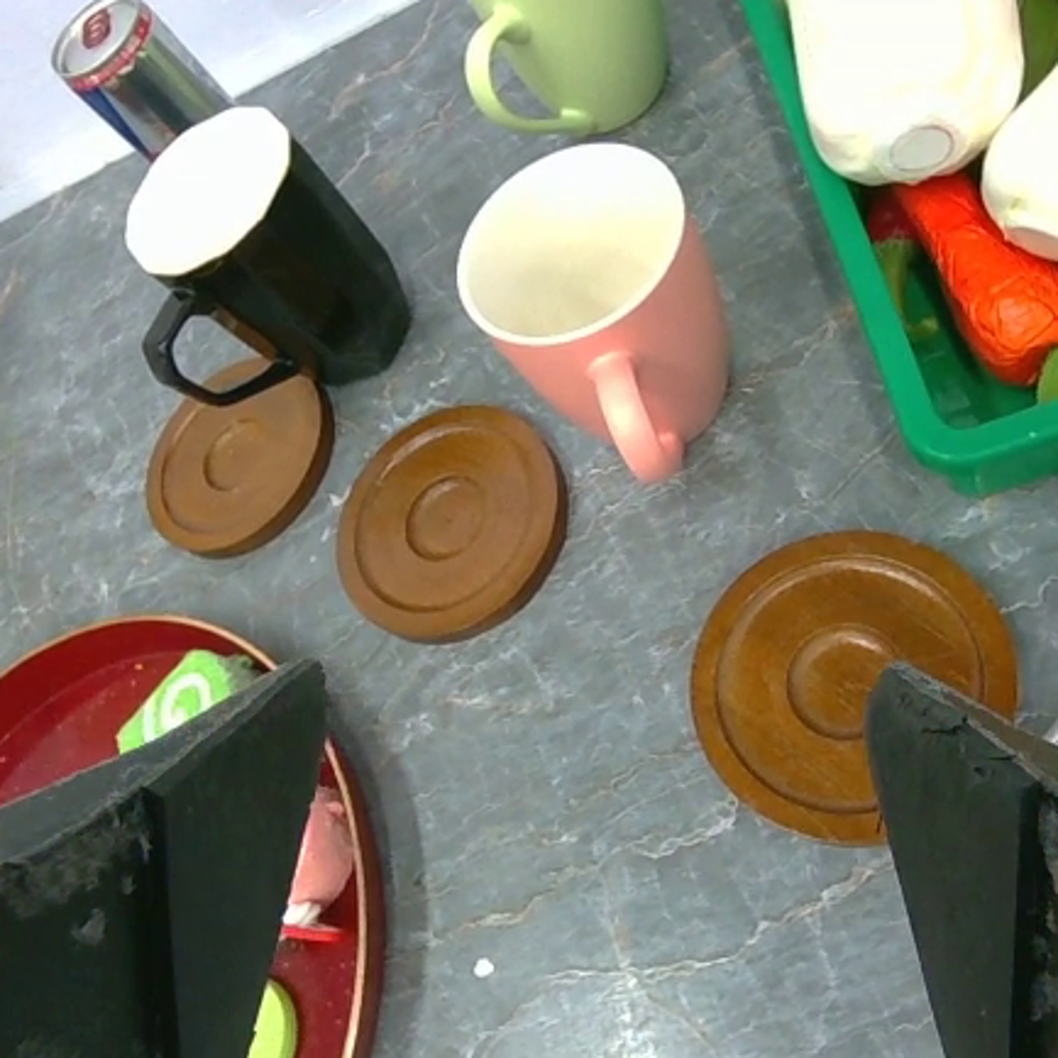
Query: To push the pink mug located at (585,267) toward the black mug located at (243,228), which side of the pink mug located at (585,267) does my hand go on, left or right, from the camera's view?
Result: Right
Query: If a curtain were drawn across the photo starting from the left edge, would the black mug located at (243,228) be hidden before the centre is?
Result: Yes
